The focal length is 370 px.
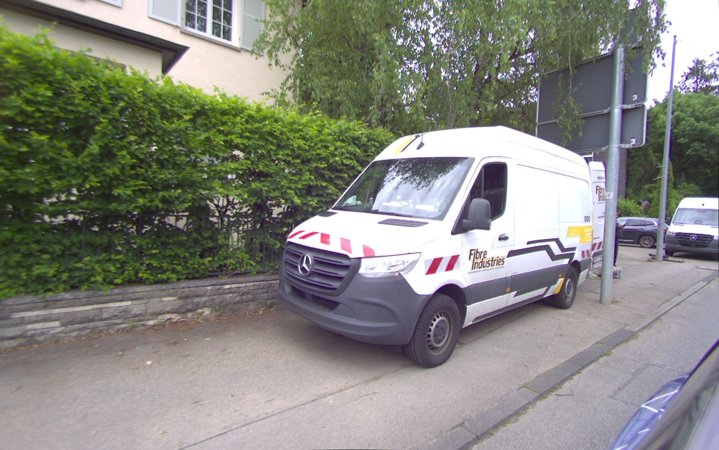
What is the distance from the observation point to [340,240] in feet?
11.4

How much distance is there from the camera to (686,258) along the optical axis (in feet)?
47.4

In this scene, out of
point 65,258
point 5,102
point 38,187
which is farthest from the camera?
point 65,258

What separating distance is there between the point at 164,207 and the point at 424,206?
9.63 ft

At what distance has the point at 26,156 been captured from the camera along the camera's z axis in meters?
3.39

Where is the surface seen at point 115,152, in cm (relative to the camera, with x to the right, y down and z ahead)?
(-236, -65, 367)

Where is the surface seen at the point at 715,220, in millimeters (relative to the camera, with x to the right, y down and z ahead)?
(14827, -23, 15291)

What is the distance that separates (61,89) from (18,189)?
38.3 inches

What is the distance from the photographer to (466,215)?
372cm

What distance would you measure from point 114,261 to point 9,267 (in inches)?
33.9

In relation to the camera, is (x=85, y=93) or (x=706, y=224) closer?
(x=85, y=93)

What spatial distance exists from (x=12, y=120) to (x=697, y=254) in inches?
879

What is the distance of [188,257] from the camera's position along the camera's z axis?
184 inches

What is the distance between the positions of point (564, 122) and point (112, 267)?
771 cm

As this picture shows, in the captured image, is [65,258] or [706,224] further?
[706,224]

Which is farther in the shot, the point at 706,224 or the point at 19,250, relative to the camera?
the point at 706,224

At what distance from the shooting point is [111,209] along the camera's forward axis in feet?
12.7

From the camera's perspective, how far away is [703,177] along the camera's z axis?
37.5m

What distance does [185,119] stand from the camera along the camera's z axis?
4461 millimetres

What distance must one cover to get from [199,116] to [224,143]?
39 cm

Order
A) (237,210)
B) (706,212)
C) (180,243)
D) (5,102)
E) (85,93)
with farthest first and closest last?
(706,212) > (237,210) > (180,243) > (85,93) > (5,102)

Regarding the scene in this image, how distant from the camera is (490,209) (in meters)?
3.91

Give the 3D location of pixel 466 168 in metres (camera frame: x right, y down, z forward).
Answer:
(1.15, -0.52, 3.83)
